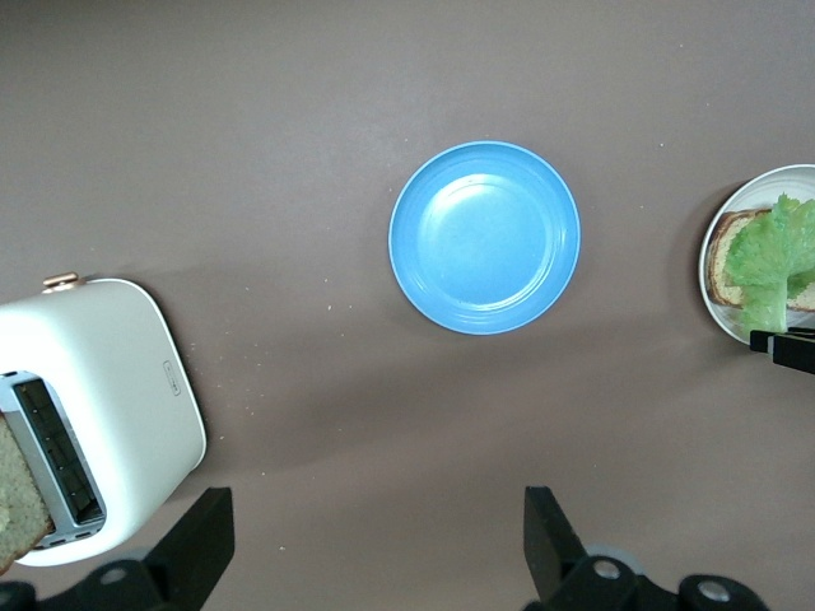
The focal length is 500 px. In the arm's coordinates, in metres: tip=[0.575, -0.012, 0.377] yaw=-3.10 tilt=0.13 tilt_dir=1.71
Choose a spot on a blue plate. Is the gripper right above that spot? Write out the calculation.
Blue plate: at (485, 222)
Where the gripper would land: (397, 292)
Offset right in the image ≈ 0.095 m
Offset up in the image ≈ 0.073 m
Image right, in the arm's axes = (cos(yaw), sin(yaw)) = (cos(-3.10), sin(-3.10)) = (-0.999, -0.042)
Image up, in the arm's axes = (-sin(yaw), cos(yaw)) = (0.042, -0.999)
Move = offset right × image right + offset up × image up = 0.095 × (-0.999, -0.042) + 0.073 × (0.042, -0.999) = (-0.092, -0.077) m
Target = tip + move = (0.575, -0.012) + (-0.092, -0.077) = (0.483, -0.089) m
Distance to move = √((-0.092)² + (-0.077)²) = 0.120 m
Lined up (within 0.02 m)? 0.120 ≥ 0.02, so no
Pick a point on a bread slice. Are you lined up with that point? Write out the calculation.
Bread slice: at (23, 514)
Where the gripper would land: (397, 292)
Offset right in the image ≈ -0.298 m
Offset up in the image ≈ -0.138 m
Image right, in the arm's axes = (cos(yaw), sin(yaw)) = (cos(-3.10), sin(-3.10)) = (-0.999, -0.042)
Image up, in the arm's axes = (-sin(yaw), cos(yaw)) = (0.042, -0.999)
Move = offset right × image right + offset up × image up = -0.298 × (-0.999, -0.042) + (-0.138) × (0.042, -0.999) = (0.292, 0.150) m
Target = tip + move = (0.575, -0.012) + (0.292, 0.150) = (0.867, 0.138) m
Distance to move = √(0.292² + 0.150²) = 0.328 m
Lined up (within 0.02 m)? 0.328 ≥ 0.02, so no
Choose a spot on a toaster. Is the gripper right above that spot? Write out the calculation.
Toaster: at (99, 407)
Where the gripper would land: (397, 292)
Offset right in the image ≈ -0.241 m
Offset up in the image ≈ -0.060 m
Image right, in the arm's axes = (cos(yaw), sin(yaw)) = (cos(-3.10), sin(-3.10)) = (-0.999, -0.042)
Image up, in the arm's axes = (-sin(yaw), cos(yaw)) = (0.042, -0.999)
Move = offset right × image right + offset up × image up = -0.241 × (-0.999, -0.042) + (-0.060) × (0.042, -0.999) = (0.238, 0.070) m
Target = tip + move = (0.575, -0.012) + (0.238, 0.070) = (0.813, 0.058) m
Distance to move = √(0.238² + 0.070²) = 0.248 m
Lined up (within 0.02 m)? 0.248 ≥ 0.02, so no
